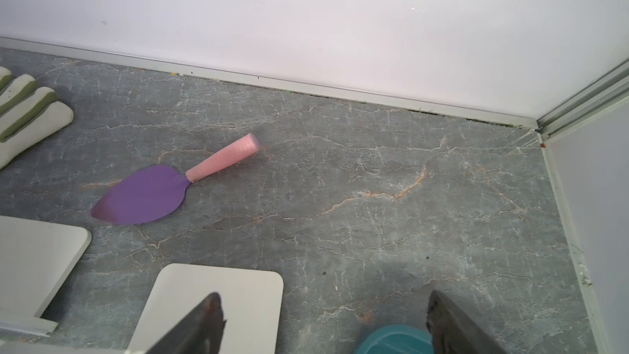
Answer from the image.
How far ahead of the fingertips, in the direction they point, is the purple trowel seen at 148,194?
20.3cm
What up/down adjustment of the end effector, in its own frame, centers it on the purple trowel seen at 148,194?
Down: 7.4cm
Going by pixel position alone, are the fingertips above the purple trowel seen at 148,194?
No
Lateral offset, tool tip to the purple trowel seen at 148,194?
Left: 23.2cm
